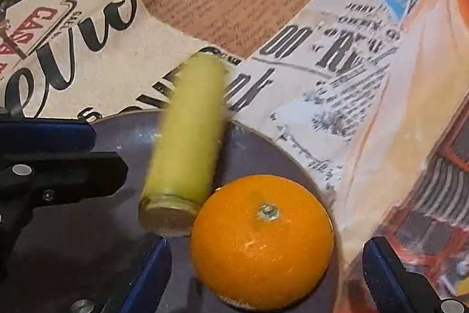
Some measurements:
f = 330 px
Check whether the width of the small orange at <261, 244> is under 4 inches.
yes
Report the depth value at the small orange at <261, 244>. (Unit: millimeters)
127 millimeters
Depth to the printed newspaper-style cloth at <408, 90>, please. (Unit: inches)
9.3 inches
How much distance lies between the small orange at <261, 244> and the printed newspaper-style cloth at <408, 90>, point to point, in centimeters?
18.1 centimeters
